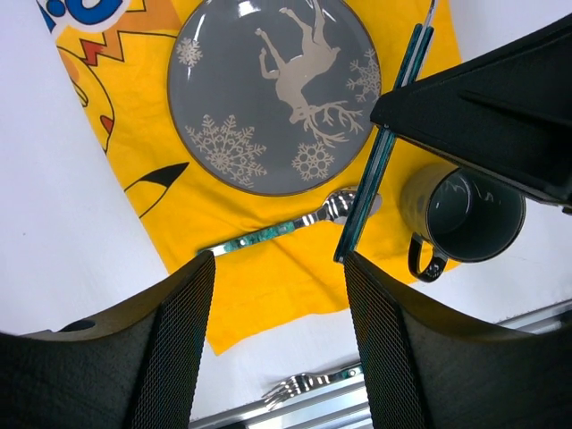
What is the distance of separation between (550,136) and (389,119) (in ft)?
0.194

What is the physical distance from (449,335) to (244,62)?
35.1 cm

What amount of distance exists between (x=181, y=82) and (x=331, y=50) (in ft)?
0.503

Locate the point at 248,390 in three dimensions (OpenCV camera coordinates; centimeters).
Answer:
(-4.7, 21.5, 43.3)

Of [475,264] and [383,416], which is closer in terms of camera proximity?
[383,416]

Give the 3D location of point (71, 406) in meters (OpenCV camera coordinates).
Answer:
(-0.034, 0.030, 0.055)

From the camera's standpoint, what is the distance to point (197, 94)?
355 mm

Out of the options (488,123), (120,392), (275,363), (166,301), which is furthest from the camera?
(275,363)

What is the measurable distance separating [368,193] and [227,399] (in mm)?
377

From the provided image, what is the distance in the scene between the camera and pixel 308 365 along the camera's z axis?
0.427m

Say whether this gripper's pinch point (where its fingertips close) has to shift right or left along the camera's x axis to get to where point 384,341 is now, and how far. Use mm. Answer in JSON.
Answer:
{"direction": "right", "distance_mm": 30}

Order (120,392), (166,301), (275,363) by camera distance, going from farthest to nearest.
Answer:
(275,363) → (166,301) → (120,392)

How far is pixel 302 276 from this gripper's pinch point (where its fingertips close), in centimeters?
25.4

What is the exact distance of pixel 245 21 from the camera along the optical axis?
0.345 meters

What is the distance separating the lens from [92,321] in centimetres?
7.8

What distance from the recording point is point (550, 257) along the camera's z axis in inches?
15.97

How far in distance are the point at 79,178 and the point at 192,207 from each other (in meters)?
0.130

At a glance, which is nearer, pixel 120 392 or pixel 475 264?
pixel 120 392

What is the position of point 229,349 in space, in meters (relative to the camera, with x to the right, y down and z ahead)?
(-0.069, 0.160, 0.421)

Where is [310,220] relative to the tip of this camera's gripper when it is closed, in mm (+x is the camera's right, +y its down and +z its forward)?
(29, -14, 238)

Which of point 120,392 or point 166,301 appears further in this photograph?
point 166,301

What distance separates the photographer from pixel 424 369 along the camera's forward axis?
6.8 centimetres

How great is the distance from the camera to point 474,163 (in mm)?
137

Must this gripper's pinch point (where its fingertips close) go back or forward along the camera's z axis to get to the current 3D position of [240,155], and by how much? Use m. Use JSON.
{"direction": "forward", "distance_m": 0.220}

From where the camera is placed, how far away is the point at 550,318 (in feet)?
1.378

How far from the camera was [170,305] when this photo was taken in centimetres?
9.1

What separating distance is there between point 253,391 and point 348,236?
340 millimetres
